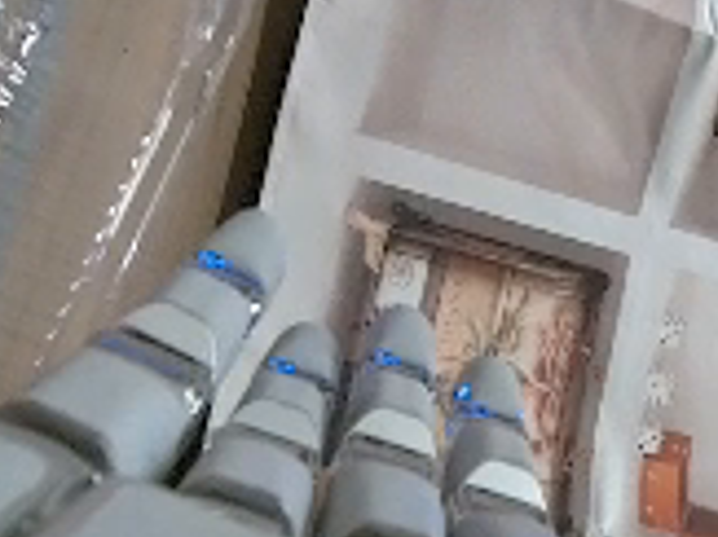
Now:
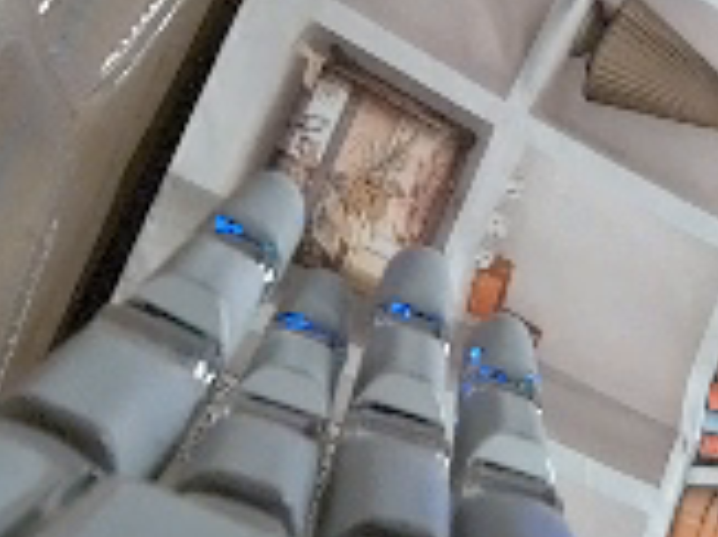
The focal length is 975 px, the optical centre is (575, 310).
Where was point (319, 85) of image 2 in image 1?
[387, 262]
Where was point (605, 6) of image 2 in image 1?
out of view
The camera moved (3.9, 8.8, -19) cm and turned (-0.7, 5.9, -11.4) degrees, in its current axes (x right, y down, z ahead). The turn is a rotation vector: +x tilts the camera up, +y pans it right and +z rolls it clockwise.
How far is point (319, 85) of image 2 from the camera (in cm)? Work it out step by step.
Match in image 1: (387, 262)
Lens distortion: small, but non-square pixels can throw off triangulation
Estimated depth ≈ 64.0 cm
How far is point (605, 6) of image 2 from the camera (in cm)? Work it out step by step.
Match in image 1: out of view, so can't triangulate
Estimated depth ≈ 68.5 cm
